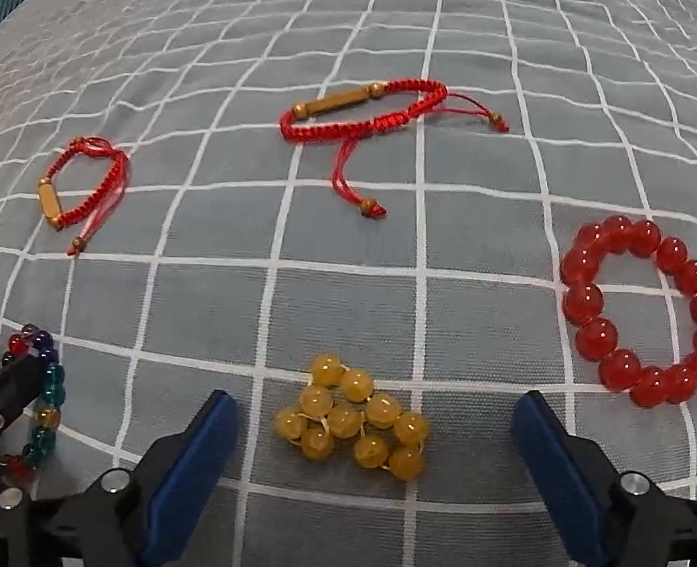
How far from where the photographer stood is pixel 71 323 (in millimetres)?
143

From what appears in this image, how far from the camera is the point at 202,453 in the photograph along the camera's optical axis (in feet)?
0.29

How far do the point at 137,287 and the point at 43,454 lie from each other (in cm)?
8.1

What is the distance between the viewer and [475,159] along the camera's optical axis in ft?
0.51

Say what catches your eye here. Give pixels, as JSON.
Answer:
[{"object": "red bead bracelet", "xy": [645, 310]}, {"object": "bunched yellow bead bracelet", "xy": [350, 424]}]

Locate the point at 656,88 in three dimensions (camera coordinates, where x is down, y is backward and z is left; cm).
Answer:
(-12.3, -17.9, -18.6)

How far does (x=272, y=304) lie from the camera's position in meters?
0.13

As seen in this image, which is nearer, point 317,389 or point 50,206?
point 317,389

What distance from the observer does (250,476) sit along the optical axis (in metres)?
0.11

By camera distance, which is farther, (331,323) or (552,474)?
(331,323)

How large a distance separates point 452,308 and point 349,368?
3.7 cm

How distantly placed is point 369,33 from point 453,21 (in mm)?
59

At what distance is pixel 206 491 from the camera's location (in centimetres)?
8.5

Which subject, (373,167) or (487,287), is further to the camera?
(373,167)

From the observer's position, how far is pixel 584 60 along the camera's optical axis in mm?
196

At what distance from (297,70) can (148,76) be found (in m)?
0.11

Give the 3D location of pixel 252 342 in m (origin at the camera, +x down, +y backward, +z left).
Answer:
(0.019, -0.129, 0.031)

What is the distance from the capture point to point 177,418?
121 mm
